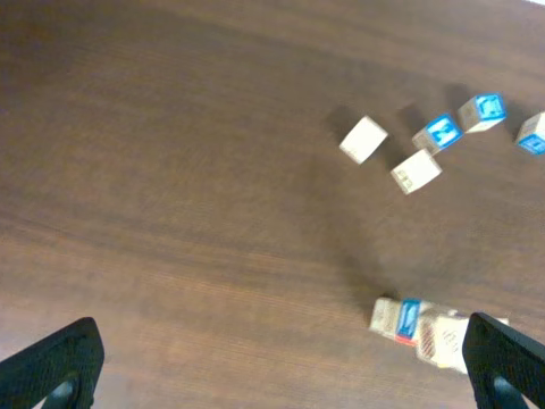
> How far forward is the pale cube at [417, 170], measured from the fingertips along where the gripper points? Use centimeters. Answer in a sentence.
Along the gripper's pointing direction, the pale cube at [417, 170] lies ahead of the fingertips by 28.0 centimeters.
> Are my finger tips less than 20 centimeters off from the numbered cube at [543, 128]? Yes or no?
no
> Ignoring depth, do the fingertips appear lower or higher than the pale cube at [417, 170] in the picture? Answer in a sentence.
In the picture, the fingertips appear lower than the pale cube at [417, 170].
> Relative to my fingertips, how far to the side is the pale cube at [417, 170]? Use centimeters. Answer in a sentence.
Lining my fingers up with the pale cube at [417, 170] takes a sideways move of 13.3 centimeters right.
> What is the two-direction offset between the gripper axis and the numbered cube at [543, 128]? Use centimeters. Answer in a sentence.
The in-plane displacement from the gripper axis to the numbered cube at [543, 128] amounts to 28.4 centimeters right and 2.9 centimeters down.
